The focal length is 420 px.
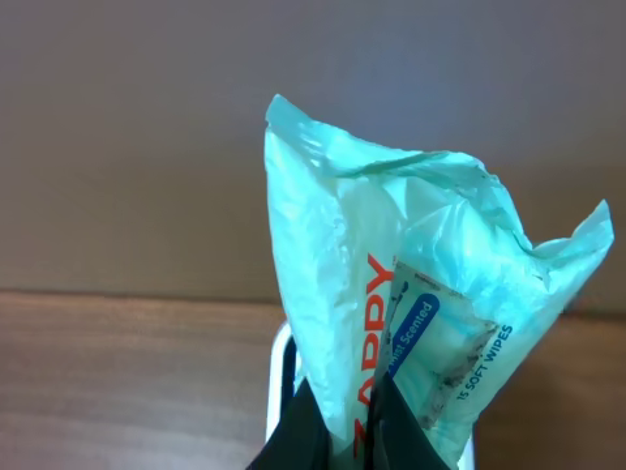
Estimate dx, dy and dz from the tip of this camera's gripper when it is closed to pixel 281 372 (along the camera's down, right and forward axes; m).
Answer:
(0.029, -0.023, 0.102)

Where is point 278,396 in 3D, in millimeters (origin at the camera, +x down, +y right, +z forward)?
(73, -15, 193)

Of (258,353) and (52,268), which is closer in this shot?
(258,353)

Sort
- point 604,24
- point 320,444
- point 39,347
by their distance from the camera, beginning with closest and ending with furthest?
point 320,444 → point 604,24 → point 39,347

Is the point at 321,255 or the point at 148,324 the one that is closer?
the point at 321,255

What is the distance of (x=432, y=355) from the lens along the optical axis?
0.341 feet

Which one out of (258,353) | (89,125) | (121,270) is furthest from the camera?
(121,270)

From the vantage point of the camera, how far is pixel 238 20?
0.145 meters

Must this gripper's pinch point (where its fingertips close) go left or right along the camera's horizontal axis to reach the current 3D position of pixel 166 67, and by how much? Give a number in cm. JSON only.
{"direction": "left", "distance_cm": 6.5}

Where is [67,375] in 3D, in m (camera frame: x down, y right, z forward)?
(0.107, -0.185, 0.337)

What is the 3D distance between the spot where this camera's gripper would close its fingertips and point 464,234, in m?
0.044

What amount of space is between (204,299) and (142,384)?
2.85 inches

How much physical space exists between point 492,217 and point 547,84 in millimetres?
73

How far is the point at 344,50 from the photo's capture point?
14.4 cm

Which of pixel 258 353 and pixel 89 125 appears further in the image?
pixel 258 353

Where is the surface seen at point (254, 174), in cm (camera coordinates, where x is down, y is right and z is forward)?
(-2.9, -2.7, 20.8)

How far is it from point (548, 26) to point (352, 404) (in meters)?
0.123

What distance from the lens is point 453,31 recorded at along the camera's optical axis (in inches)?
5.10

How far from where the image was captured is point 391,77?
0.148 m

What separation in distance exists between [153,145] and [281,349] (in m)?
0.114

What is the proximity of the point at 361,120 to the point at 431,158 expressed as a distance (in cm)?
8.2

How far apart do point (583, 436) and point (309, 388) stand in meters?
0.205

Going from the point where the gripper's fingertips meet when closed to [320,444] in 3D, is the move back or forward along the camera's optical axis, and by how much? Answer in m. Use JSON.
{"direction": "back", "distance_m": 0.029}

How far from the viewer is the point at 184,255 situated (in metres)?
0.289

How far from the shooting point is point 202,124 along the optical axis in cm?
18.9

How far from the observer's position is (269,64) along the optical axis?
0.156m

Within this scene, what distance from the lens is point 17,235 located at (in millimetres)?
322
